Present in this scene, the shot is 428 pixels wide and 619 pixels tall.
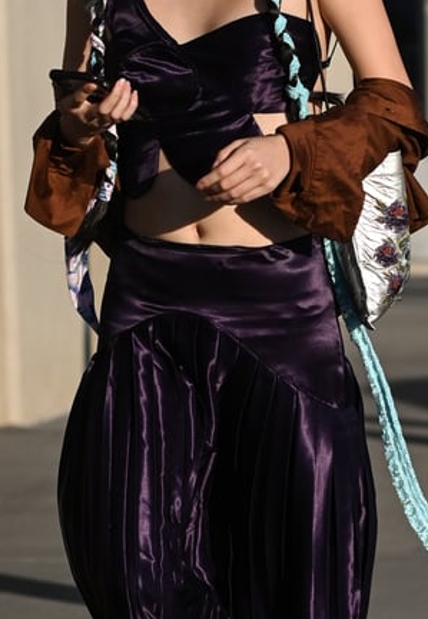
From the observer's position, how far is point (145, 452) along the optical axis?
4713 millimetres

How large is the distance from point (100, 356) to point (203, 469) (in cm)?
26

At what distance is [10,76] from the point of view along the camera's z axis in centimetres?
1068

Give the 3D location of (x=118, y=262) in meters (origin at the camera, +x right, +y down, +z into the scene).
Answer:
(-0.16, -0.08, 4.82)

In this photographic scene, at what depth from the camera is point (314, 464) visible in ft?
15.5

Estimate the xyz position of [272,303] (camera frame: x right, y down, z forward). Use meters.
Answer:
(0.10, -0.01, 4.76)

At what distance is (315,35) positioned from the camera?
187 inches

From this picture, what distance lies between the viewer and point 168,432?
473 centimetres

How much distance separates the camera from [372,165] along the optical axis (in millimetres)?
4641

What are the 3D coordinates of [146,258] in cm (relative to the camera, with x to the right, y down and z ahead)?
(-11, -9, 478)

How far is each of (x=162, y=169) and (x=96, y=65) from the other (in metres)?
0.21

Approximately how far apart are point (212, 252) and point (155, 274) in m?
0.11

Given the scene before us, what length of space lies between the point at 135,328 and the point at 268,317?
224 mm

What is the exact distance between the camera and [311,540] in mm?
4732

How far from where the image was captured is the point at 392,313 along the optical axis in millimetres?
13707

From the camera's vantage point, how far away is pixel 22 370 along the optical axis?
10.7 m

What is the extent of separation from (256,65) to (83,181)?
1.15 ft

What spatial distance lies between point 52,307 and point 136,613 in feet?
20.7
